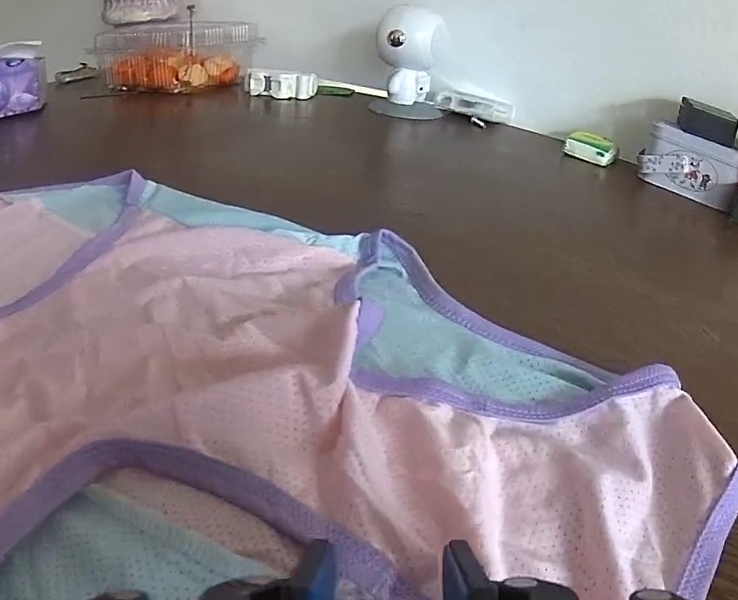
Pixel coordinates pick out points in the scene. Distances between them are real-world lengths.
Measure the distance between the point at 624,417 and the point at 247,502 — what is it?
0.145m

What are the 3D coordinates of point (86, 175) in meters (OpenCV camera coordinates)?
(-0.237, -0.113, 0.473)

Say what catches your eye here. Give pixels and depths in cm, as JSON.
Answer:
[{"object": "garment", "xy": [196, 342], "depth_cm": 25.7}]

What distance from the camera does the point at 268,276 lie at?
1.023 ft

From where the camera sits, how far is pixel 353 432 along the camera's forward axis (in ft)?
0.662

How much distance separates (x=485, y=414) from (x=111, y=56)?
2.684 feet

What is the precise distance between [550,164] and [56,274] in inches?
17.75

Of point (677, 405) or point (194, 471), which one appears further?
point (677, 405)

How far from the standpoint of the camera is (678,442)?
209mm

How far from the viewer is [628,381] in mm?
241

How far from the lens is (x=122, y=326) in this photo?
268mm

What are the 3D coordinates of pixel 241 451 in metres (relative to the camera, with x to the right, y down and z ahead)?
(-0.043, 0.050, 0.199)

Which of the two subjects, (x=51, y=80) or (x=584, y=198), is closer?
(x=584, y=198)

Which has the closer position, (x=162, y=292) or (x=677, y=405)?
(x=677, y=405)

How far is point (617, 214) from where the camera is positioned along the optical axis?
471 mm

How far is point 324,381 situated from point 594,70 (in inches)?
22.93

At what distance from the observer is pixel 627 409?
224mm

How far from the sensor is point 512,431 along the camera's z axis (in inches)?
8.51
